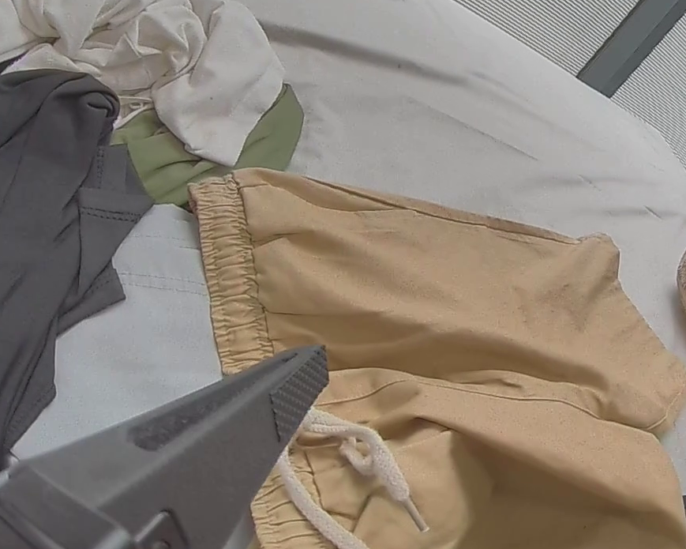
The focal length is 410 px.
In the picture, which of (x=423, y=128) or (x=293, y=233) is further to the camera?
(x=423, y=128)

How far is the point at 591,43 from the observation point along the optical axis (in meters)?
1.105

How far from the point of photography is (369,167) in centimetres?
39.6

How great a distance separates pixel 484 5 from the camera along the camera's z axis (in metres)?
1.045

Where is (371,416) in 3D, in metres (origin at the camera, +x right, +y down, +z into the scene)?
(0.012, 0.076, 0.227)

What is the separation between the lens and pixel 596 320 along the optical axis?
397mm

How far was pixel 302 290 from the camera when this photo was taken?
0.242 meters

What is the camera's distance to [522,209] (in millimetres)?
460

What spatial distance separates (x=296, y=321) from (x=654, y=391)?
36.5 cm

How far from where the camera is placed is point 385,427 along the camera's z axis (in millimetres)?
215

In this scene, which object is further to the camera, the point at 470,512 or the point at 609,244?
the point at 609,244

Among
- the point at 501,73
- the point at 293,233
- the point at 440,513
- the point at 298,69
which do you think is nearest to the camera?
the point at 440,513

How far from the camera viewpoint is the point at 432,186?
0.418 m

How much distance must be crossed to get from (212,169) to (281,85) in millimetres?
126

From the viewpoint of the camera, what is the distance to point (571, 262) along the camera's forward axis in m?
0.416

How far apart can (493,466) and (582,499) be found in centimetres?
6.6

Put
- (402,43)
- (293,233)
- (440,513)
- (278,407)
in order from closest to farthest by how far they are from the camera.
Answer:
(278,407)
(440,513)
(293,233)
(402,43)

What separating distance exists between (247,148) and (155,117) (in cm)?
7.4

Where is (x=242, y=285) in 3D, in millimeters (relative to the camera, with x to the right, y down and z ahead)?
(-56, 7, 244)

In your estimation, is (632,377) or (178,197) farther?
(632,377)

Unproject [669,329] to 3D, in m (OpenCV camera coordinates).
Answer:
(0.412, 0.102, 0.438)

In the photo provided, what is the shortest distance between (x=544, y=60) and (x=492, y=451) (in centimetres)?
117.4

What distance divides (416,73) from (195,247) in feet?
1.416
